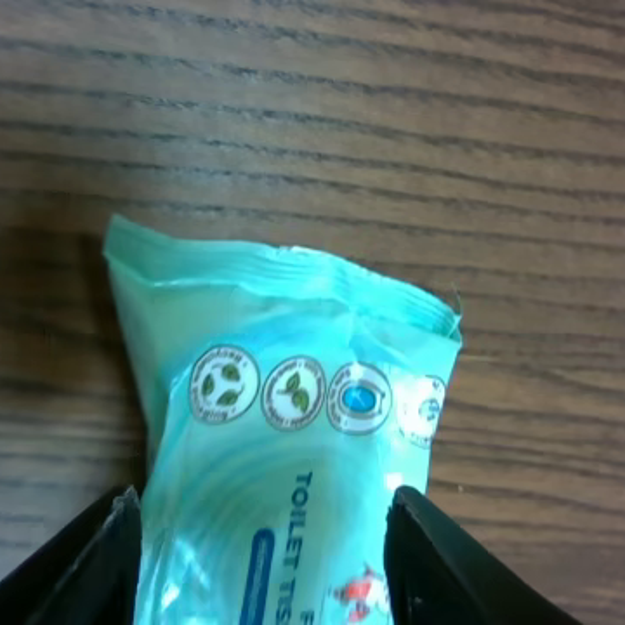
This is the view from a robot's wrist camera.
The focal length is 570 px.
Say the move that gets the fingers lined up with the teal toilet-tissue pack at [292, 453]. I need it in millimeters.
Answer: Right 6 mm; up 2 mm.
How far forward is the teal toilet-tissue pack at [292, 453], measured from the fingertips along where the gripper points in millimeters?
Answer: 14 mm.
